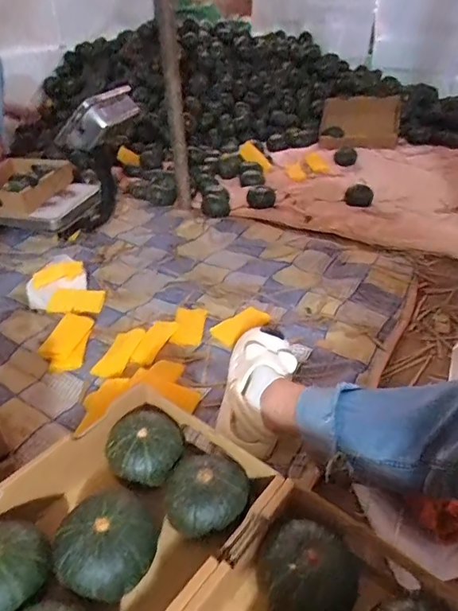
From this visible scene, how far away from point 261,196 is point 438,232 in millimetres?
535

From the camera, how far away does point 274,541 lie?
425mm

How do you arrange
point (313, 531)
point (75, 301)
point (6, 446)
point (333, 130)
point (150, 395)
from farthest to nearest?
point (333, 130), point (75, 301), point (6, 446), point (150, 395), point (313, 531)

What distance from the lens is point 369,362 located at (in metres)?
0.878

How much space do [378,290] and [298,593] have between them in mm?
789

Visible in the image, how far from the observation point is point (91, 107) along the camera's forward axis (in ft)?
3.371

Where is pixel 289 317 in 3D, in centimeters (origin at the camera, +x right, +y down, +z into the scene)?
(13.2, 2.5, 99.3)

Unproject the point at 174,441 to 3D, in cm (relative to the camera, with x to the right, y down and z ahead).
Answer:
(-6.3, 15.6, 51.9)

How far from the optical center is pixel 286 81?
5.790 feet

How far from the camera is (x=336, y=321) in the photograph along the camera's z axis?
957 millimetres

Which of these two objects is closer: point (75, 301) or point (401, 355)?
point (401, 355)

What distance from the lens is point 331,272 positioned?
1.155 metres

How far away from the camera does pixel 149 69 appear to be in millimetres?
1957

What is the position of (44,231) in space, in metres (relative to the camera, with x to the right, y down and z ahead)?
(-0.526, -0.211, 1.279)

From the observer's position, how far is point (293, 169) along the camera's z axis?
1.608 metres

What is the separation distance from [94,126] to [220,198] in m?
0.428

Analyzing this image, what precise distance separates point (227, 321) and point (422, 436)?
1.768 ft

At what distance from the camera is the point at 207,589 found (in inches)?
15.14

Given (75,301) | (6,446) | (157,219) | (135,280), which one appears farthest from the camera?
(157,219)

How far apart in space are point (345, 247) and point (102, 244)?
69.1 centimetres

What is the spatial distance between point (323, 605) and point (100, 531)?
8.33 inches

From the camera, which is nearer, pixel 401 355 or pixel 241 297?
pixel 401 355

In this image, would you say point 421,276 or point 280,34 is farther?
point 280,34
